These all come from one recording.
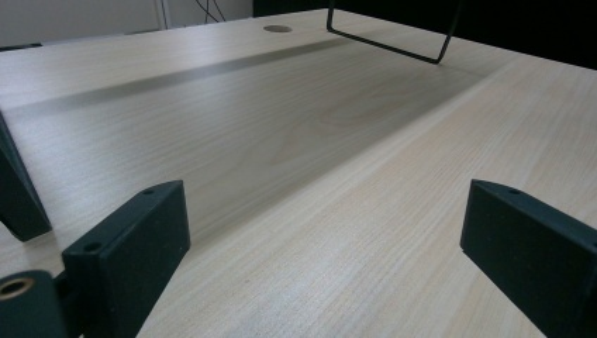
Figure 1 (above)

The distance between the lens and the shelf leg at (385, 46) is 566 mm.
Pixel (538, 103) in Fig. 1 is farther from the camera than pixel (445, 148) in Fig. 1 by 112 mm.
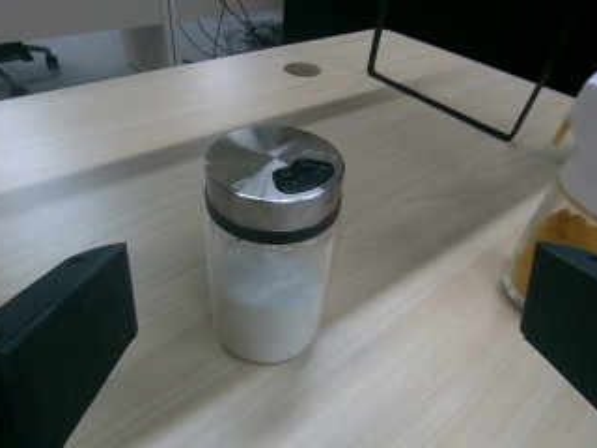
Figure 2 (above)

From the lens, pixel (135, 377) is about 231 mm away.
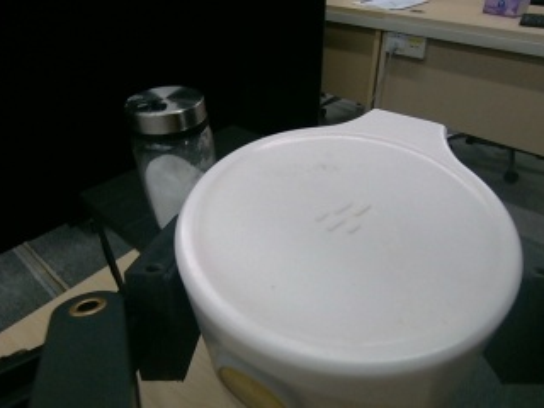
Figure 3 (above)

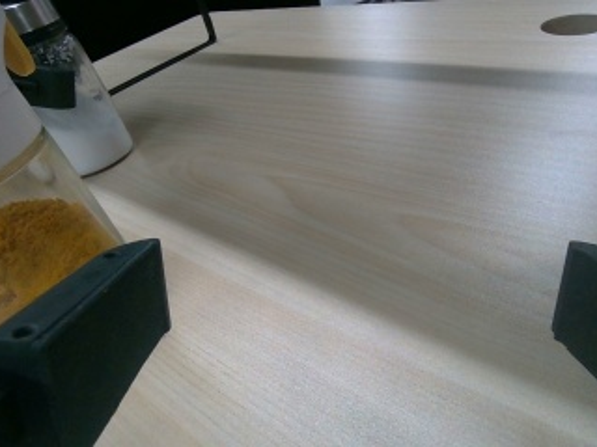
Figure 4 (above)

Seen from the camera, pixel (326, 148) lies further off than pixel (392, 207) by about 62 mm.
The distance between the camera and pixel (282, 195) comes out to 245 mm.
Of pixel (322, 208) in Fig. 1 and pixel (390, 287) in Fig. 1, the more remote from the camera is pixel (322, 208) in Fig. 1.
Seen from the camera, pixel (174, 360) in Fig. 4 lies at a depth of 173 mm.
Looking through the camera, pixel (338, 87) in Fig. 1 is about 391 mm away.
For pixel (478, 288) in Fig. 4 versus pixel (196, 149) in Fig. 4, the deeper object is pixel (196, 149) in Fig. 4.
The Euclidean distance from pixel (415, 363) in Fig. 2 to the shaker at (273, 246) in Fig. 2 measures 132 mm.
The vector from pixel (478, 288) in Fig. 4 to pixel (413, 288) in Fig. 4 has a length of 26 mm.
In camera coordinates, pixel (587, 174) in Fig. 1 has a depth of 276 mm.
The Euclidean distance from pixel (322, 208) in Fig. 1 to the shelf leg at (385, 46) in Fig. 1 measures 458 mm.
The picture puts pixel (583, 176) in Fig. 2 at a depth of 218 mm.
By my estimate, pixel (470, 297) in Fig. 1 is 169 mm from the camera.
